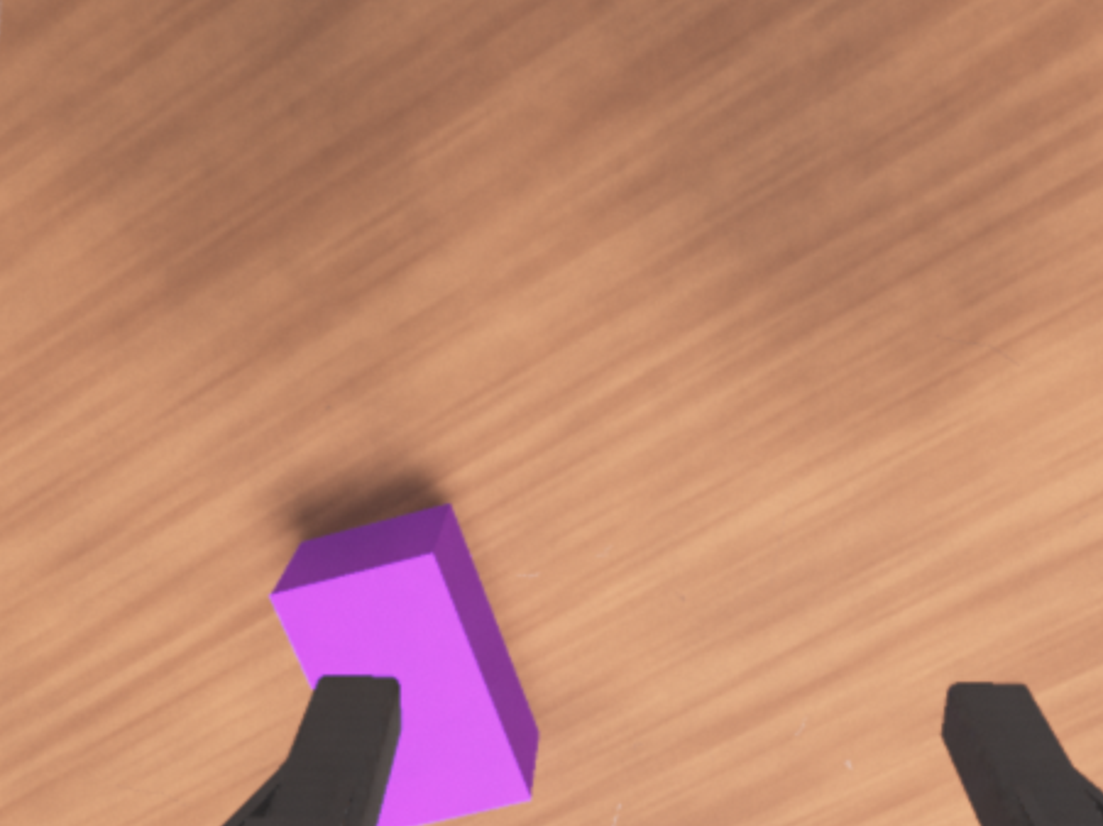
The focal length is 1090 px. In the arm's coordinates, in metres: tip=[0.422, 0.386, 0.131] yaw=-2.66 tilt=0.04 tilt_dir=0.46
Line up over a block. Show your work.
Block: at (426, 639)
Where the gripper would land: (667, 528)
Error right in the image ≈ -0.034 m
Error up in the image ≈ -0.011 m
Image right, in the arm's axes = (cos(yaw), sin(yaw)) = (cos(-2.66), sin(-2.66)) = (-0.886, -0.463)
Image up, in the arm's axes = (-sin(yaw), cos(yaw)) = (0.463, -0.886)
Move = error right × image right + error up × image up = -0.034 × (-0.886, -0.463) + (-0.011) × (0.463, -0.886) = (0.025, 0.025) m
Target = tip + move = (0.422, 0.386) + (0.025, 0.025) = (0.447, 0.411) m
Length of the move = √(0.025² + 0.025²) = 0.035 m
Already lined up (within 0.02 m)? 0.035 ≥ 0.02, so no
